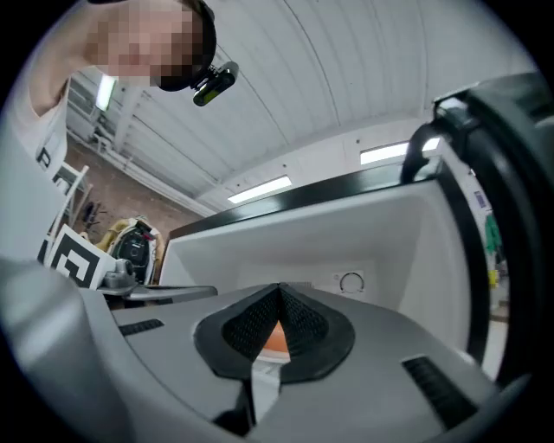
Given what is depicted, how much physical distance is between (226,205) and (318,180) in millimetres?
2204

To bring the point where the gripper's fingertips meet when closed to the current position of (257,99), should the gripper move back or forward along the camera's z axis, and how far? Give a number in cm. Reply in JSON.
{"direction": "forward", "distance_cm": 104.3}

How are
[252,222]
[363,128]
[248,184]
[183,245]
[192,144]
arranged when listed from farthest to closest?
[248,184] > [192,144] > [363,128] > [183,245] > [252,222]

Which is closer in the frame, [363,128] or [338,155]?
[363,128]

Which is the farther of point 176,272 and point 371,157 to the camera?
point 371,157

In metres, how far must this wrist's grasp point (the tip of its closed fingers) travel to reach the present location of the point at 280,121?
1.819

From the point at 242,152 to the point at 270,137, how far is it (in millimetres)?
502

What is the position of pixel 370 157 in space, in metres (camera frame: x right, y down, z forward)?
(1.152, -0.778, 1.334)

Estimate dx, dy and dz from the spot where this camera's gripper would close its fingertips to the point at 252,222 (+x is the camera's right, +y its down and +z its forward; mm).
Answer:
(-18, -51, 19)

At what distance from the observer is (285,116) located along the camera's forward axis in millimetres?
1334

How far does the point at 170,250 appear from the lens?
0.690 ft

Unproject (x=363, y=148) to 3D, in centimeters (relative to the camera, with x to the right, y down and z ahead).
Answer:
(127.3, -108.1, 161.2)

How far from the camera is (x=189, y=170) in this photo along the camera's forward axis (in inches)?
83.43

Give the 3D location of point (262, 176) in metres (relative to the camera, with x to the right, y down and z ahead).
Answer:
(-0.277, -0.798, 2.271)

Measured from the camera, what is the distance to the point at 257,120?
1392 mm

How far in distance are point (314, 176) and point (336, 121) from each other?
1.031 m

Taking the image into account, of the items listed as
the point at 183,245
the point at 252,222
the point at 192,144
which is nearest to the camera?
the point at 252,222

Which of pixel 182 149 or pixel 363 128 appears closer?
pixel 363 128

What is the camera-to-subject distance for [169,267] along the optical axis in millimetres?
201

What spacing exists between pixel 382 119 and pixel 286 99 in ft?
3.781

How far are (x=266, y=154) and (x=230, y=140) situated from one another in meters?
0.556

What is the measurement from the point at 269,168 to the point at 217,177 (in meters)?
1.025

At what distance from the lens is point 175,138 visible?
1487 mm

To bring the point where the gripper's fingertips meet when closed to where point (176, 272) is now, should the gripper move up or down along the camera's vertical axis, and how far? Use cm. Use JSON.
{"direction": "down", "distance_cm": 4.9}

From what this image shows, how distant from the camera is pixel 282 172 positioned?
2.184 meters

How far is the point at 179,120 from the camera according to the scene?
4.118 feet

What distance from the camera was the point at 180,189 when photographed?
257.4 centimetres
